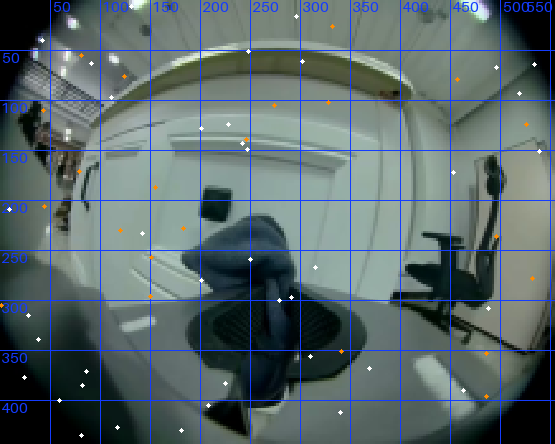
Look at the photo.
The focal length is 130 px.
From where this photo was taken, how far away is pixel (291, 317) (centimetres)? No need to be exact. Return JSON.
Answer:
{"result_cm": 10}
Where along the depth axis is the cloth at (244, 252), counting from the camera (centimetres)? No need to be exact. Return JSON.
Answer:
{"result_cm": 9}
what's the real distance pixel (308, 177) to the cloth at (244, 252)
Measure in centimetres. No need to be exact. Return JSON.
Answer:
{"result_cm": 8}
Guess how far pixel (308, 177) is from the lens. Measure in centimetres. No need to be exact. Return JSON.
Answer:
{"result_cm": 11}
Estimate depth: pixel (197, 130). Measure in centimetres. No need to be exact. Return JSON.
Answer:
{"result_cm": 12}
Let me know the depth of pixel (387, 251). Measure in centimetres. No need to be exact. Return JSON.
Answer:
{"result_cm": 11}
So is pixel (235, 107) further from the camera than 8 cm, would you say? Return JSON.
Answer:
{"result": true}
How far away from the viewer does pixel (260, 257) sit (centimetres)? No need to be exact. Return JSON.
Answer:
{"result_cm": 9}
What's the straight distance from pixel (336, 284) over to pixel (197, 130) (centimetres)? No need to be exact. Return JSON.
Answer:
{"result_cm": 22}
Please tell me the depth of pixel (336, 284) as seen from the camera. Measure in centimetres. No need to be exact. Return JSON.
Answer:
{"result_cm": 11}
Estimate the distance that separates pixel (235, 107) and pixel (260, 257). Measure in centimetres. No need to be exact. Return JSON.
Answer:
{"result_cm": 16}
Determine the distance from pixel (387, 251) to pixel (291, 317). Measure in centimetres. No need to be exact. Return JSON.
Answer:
{"result_cm": 11}
